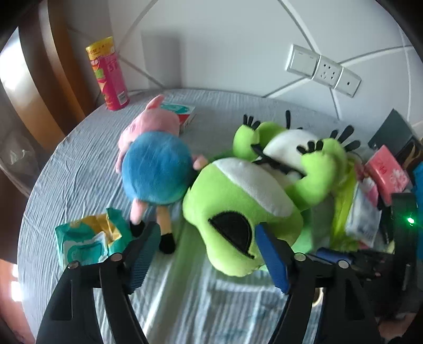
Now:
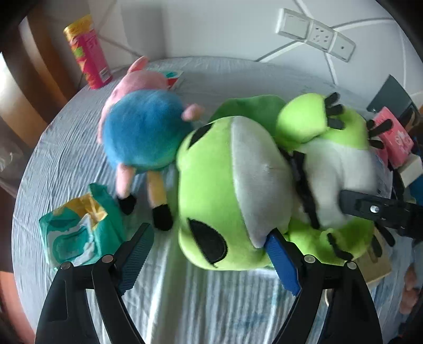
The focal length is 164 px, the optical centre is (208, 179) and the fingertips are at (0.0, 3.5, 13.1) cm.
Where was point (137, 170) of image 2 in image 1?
[149, 204]
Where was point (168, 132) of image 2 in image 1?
[178, 179]
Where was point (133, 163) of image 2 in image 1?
[147, 200]
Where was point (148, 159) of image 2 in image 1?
[160, 198]
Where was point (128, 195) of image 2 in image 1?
[140, 222]
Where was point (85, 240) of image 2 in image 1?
[100, 253]
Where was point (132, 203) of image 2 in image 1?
[142, 228]
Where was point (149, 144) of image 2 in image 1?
[162, 187]
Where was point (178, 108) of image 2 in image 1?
[187, 161]
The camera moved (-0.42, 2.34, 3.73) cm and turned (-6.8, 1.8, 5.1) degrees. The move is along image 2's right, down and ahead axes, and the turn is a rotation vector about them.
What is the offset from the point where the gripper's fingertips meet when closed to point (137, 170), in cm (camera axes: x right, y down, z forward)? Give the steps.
Same point in image 1: (149, 204)
Lens distortion: too large to triangulate
Depth by eye ≈ 14.8 cm
Right of the camera ≈ -6.9 cm
Down from the camera ≈ -0.9 cm
From the fingertips = (right, down, depth) - fingertips = (-6.9, -0.9, 14.8) - (0.0, 3.5, 13.1) = (-6.9, -4.4, 1.7) cm
If I closed now, would that point be between the fingertips? no
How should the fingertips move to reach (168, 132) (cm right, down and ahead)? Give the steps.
Same point in image 1: (178, 179)
Lens distortion: too large to triangulate
Depth by eye ≈ 13.4 cm
Right of the camera ≈ -3.5 cm
Down from the camera ≈ -4.1 cm
From the fingertips = (right, down, depth) - fingertips = (-3.5, -4.1, 13.4) - (0.0, 3.5, 13.1) = (-3.5, -7.6, 0.3) cm
If I closed now, would that point be between the fingertips? no
